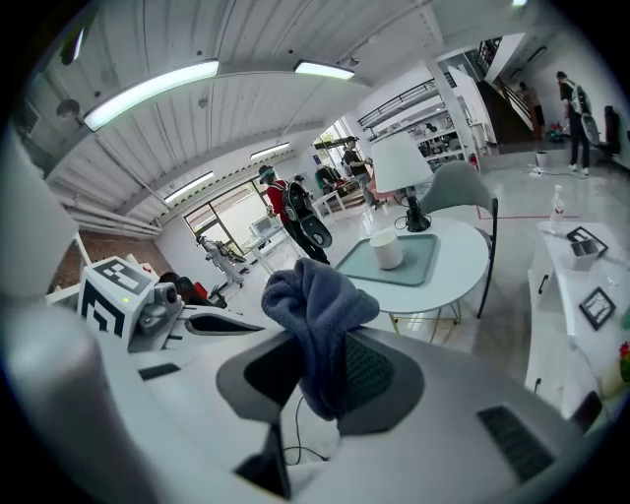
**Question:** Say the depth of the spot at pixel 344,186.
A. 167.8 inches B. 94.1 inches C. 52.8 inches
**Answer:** A.

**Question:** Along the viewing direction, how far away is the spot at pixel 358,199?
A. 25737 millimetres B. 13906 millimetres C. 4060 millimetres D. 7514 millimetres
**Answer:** C.

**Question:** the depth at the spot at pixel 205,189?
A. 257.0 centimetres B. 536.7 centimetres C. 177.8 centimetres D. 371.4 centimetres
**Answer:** D.

